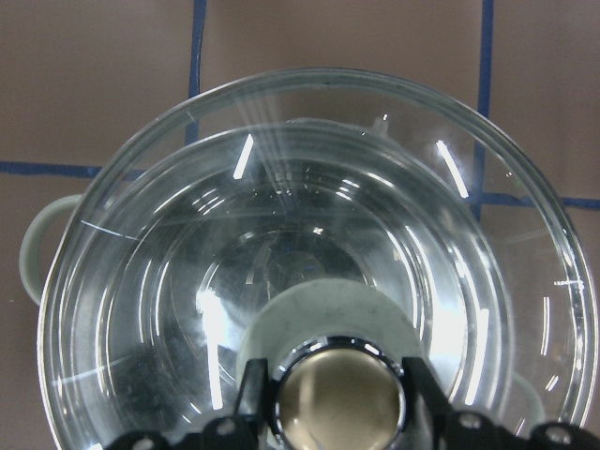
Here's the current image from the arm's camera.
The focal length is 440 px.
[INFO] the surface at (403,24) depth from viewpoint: 358 mm
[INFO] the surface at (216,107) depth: 204 mm
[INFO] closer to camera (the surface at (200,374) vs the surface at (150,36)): the surface at (200,374)
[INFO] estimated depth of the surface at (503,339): 232 mm
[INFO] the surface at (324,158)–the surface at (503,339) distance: 136 mm
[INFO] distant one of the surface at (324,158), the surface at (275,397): the surface at (324,158)
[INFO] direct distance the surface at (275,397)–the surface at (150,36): 314 mm
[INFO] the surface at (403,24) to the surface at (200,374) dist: 308 mm
